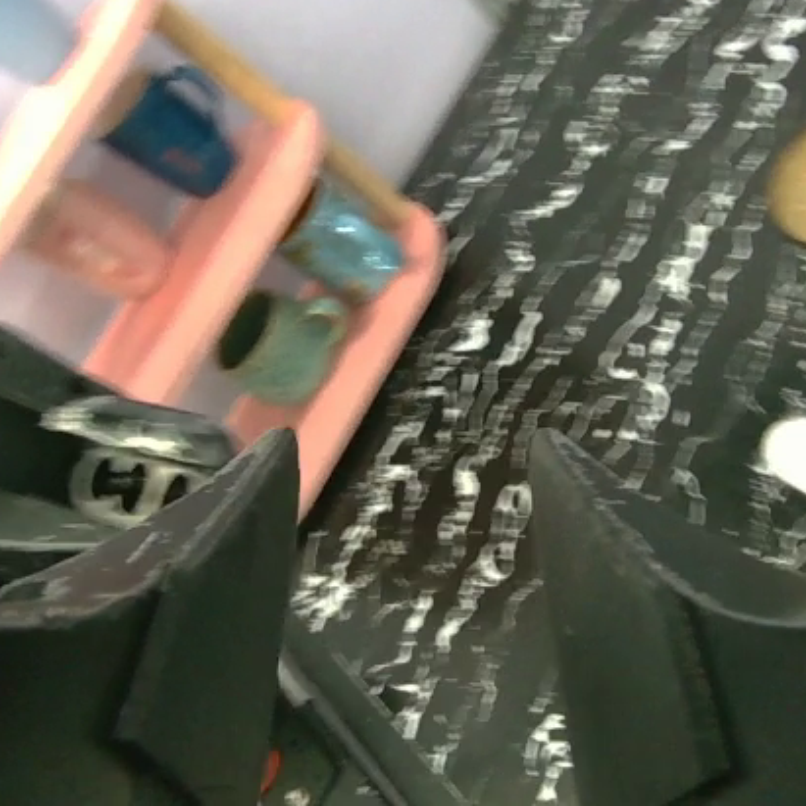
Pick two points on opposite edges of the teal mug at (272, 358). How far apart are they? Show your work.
Actual size ~ 9.9 cm
Edges: (255, 394), (302, 300)
Size in pixels = sqrt((302 - 255)**2 + (394 - 300)**2) = 105 px
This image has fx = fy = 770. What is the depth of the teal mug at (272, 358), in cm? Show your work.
Depth = focal length * actual size / size in pixels = 770 * 9.9 / 105 = 72.6 cm
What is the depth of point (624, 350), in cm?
57.4
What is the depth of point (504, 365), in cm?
64.9
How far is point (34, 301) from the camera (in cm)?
72.9
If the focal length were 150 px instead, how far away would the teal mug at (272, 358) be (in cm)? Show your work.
Depth = focal length * actual size / size in pixels = 150 * 9.9 / 105 = 14.1 cm
